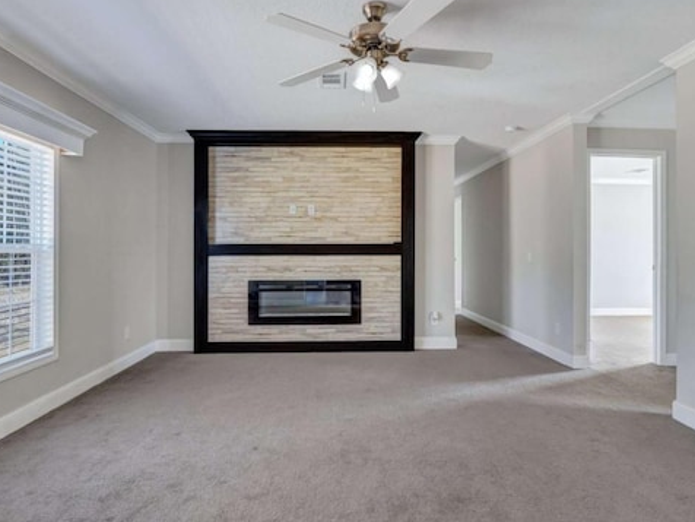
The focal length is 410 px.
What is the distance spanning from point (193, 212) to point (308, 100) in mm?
2039

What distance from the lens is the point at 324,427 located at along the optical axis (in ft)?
8.97

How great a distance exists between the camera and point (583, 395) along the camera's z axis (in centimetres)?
331

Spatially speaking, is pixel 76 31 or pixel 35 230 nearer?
pixel 76 31

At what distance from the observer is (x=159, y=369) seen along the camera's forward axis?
13.4 ft

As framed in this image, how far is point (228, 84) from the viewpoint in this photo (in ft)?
10.5

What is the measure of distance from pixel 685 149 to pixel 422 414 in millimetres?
2541

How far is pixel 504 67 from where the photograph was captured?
2901mm

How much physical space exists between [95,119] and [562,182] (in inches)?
176

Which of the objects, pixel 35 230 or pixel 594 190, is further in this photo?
pixel 594 190

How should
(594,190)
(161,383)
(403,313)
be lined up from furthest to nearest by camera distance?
(594,190) > (403,313) > (161,383)

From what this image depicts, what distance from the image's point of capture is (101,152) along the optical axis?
3654 millimetres

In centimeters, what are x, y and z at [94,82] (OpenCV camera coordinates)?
(-198, -139, 320)

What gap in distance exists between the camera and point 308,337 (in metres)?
4.75

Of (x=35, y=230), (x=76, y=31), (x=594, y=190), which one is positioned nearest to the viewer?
(x=76, y=31)

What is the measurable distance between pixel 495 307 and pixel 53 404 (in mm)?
5254

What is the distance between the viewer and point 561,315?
14.1 feet

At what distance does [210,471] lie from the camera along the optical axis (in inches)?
87.0

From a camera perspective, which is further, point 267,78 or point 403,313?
point 403,313

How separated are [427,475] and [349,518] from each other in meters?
0.51

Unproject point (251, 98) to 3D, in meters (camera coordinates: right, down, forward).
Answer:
(-0.83, -1.41, 3.53)

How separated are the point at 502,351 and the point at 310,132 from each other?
333cm

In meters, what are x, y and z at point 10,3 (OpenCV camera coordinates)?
(-1.78, -1.36, 2.16)
